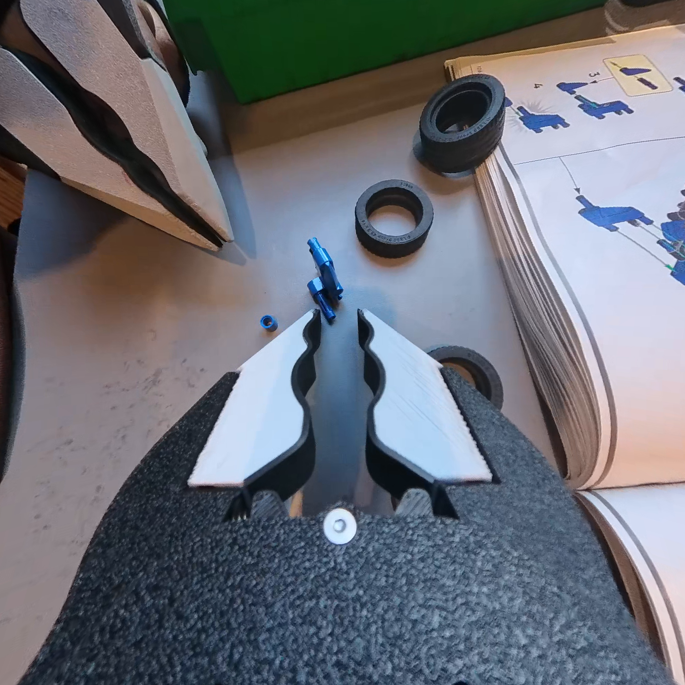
**Question:** Depth reading at the open instruction booklet @ (571, 171)? Round it. Answer in a sentence.
**Answer:** Measured from the camera, the open instruction booklet @ (571, 171) is 6 in away.

**Question:** Work out how far the tiny blue bush @ (268, 321) is from the camera's viewpoint. Round it. Answer in a sentence.
**Answer:** The tiny blue bush @ (268, 321) is at a depth of 6 in.

**Question:** Which sits in front relative to the camera, the green bin @ (370, 37) or the small blue lego assembly @ (324, 274)? Answer in a sentence.
**Answer:** In the depth comparison of the green bin @ (370, 37) and the small blue lego assembly @ (324, 274), the closer one is the small blue lego assembly.

**Question:** which one is more distant the spot at (487, 364) or the spot at (198, 372)
Answer in a sentence.
**Answer:** Of the spot at (487, 364) and the spot at (198, 372), the more remote from the camera is the spot at (198, 372).

**Question:** what is distance of the spot at (684, 354) to the camera
Round it. Answer in a sentence.
**Answer:** The picture puts the spot at (684, 354) at a depth of 4 in.

